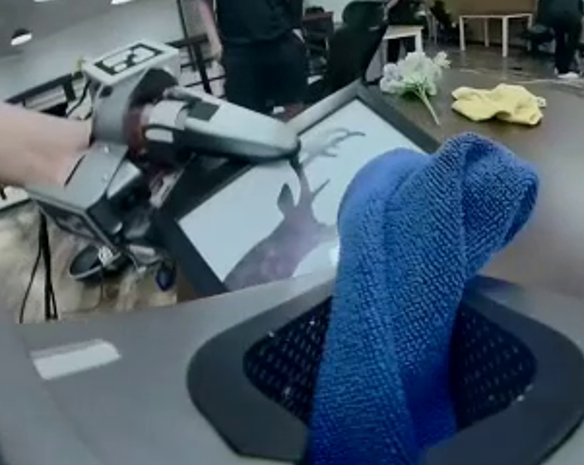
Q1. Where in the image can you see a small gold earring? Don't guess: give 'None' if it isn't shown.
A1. None

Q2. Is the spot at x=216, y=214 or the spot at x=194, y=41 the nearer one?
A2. The spot at x=216, y=214.

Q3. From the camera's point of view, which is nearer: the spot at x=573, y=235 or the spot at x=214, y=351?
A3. The spot at x=214, y=351.

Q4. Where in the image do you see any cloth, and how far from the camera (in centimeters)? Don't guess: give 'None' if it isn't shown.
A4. x=408, y=341, 8.3 cm

